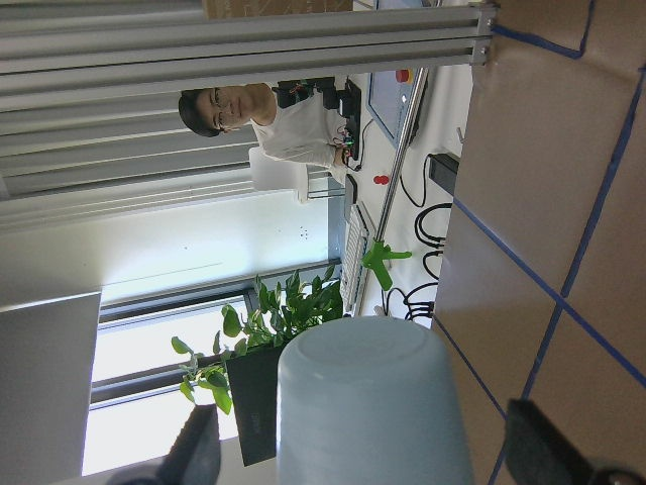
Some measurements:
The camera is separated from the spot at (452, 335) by seventy-nine centimetres.
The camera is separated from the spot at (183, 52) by forty-six centimetres.
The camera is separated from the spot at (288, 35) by forty-nine centimetres.
